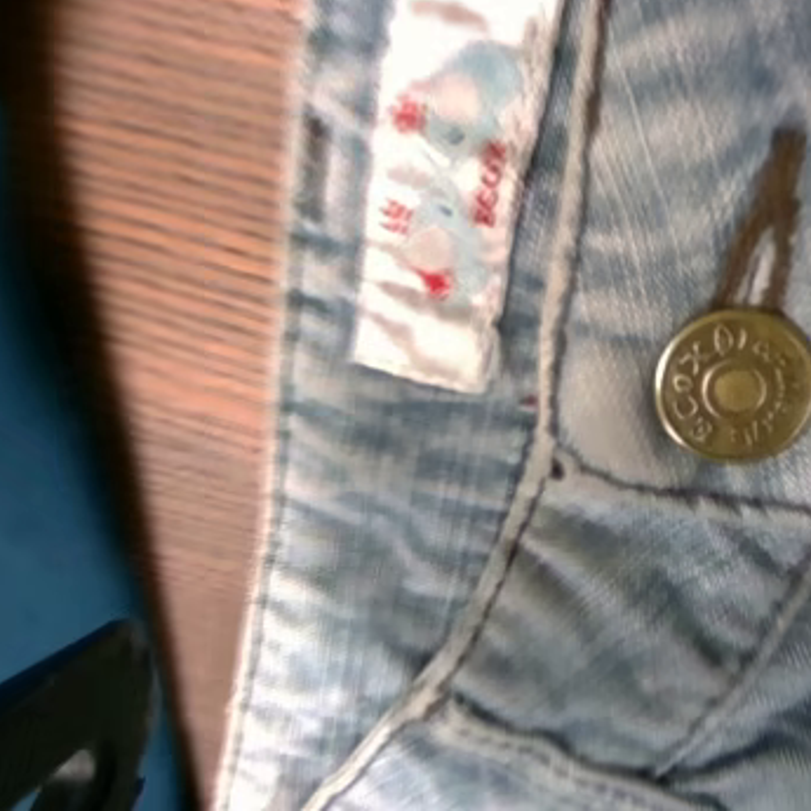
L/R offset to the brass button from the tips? 31 millimetres right
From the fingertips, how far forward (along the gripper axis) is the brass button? 19 millimetres
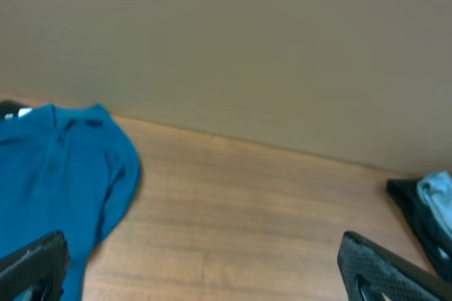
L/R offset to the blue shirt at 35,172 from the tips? 271 millimetres left
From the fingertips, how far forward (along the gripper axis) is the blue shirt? 307 millimetres
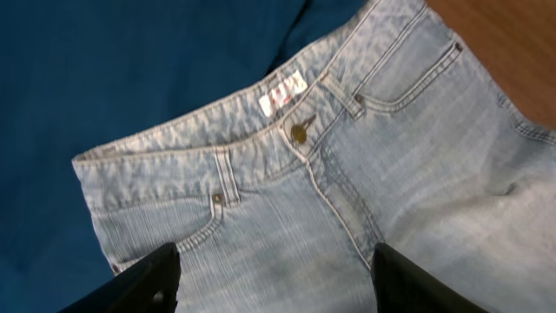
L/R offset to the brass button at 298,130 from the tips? 19 millimetres right
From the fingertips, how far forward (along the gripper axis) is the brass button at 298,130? 176 millimetres
